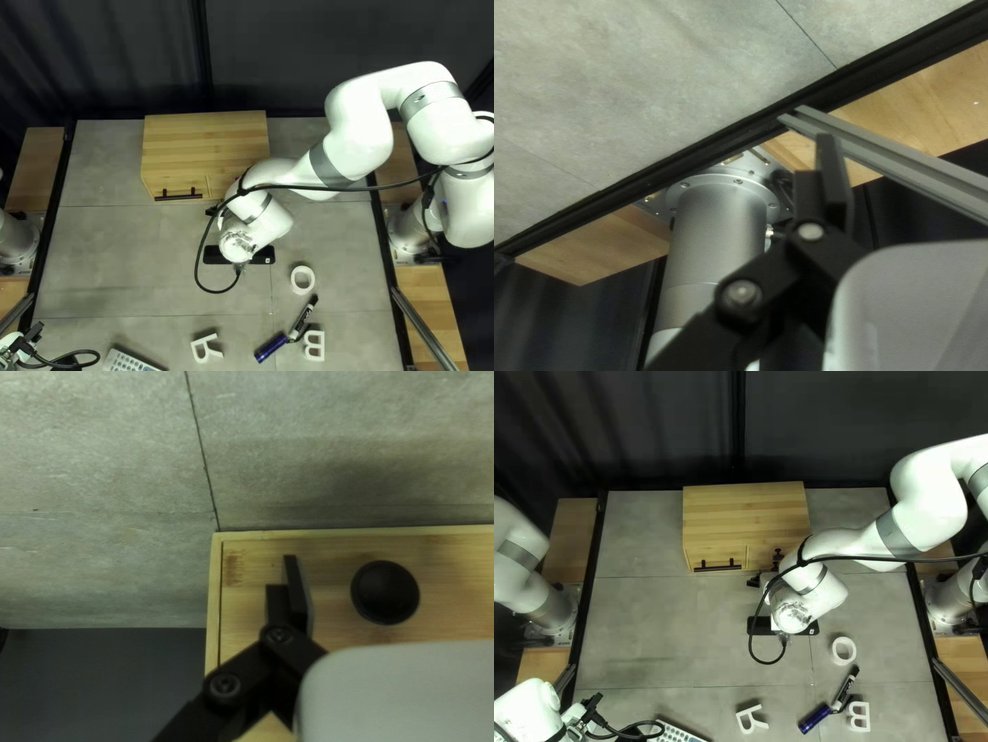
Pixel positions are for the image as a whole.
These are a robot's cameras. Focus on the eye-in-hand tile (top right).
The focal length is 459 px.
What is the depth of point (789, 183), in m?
0.473
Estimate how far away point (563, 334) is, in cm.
80.8
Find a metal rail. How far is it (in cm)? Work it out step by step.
Pixel: (918, 170)
Endpoints: (931, 197), (945, 160)
Span in pixels = sqrt((945 - 931)**2 + (197 - 160)**2) = 40 px
Real span ~ 2.2 cm
Depth = focal length * real span / span in pixels = 459 * 2.2 / 40 = 25.2 cm
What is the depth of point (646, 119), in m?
0.410
